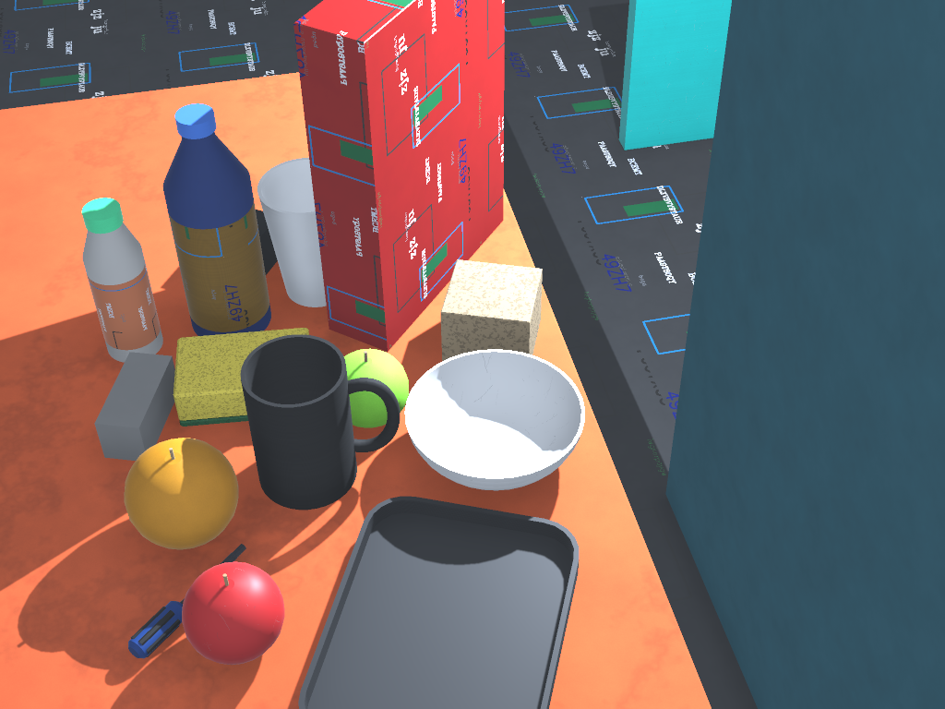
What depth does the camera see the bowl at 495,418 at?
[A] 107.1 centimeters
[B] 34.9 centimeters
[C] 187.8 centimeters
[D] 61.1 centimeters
[A]
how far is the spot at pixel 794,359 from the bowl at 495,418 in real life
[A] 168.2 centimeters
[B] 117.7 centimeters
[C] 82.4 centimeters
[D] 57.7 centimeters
[D]
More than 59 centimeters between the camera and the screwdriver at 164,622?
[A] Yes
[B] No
[A]
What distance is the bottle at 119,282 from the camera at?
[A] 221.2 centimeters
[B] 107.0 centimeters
[B]
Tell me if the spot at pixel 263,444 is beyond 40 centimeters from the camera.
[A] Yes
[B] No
[A]
